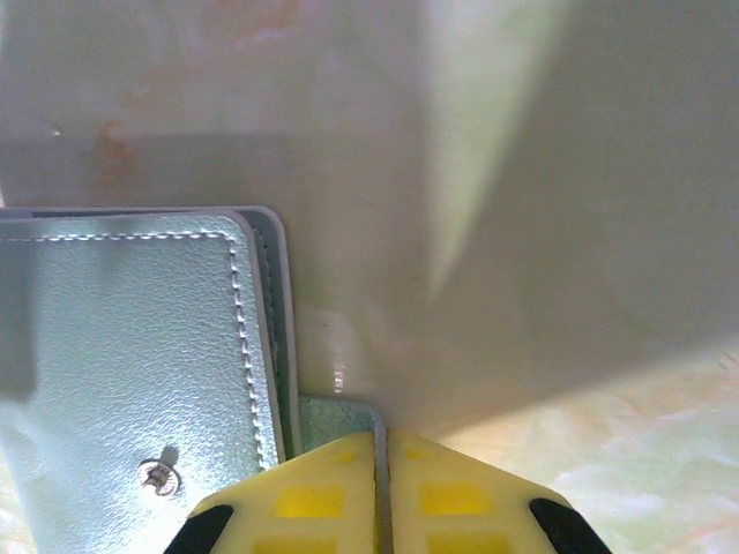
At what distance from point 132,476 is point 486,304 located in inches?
3.18

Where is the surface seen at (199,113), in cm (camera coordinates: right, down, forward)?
(-3.2, -3.1, 8.4)

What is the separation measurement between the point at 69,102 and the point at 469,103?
7.8 cm

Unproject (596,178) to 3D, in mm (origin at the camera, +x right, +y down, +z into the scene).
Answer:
(36, -16, 72)

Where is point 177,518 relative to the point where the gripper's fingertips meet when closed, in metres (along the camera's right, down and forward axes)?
(-0.043, 0.015, 0.002)

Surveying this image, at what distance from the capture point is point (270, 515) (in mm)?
62

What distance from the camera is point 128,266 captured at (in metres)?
0.076

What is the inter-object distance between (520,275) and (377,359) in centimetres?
3.3

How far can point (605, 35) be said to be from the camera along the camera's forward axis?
65 millimetres

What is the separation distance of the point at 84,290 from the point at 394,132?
6.2 cm

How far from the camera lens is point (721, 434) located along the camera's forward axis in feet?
0.262

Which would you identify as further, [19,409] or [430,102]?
[19,409]

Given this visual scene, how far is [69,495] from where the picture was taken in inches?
3.95

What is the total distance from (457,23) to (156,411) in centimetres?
8.7

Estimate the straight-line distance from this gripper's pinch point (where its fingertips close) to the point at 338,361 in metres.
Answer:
0.021

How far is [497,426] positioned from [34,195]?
4.38 inches

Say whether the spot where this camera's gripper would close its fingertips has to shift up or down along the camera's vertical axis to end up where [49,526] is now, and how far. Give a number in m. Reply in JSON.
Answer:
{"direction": "down", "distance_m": 0.024}

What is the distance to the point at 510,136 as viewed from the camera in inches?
2.86

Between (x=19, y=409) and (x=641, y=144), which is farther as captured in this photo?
(x=19, y=409)

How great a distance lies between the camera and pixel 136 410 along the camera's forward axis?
0.283 feet

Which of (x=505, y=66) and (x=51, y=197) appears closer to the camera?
(x=505, y=66)

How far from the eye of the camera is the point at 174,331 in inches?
3.11

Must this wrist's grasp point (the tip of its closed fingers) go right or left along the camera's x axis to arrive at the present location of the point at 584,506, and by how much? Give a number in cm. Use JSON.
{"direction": "right", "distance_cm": 4.2}

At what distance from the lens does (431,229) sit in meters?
0.080

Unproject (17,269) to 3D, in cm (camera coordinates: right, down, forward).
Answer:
(-6.5, -0.2, 8.2)
